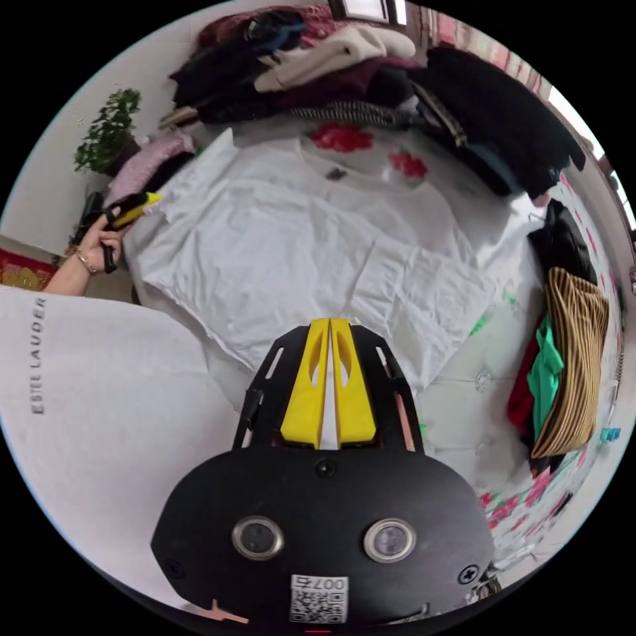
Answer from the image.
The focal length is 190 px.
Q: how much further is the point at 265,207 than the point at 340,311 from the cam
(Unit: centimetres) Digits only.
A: 3.7
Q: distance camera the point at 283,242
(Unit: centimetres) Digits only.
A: 22.8
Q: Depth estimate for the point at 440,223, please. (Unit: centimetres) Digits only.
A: 20.3
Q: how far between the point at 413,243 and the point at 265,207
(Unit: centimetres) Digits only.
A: 21.1
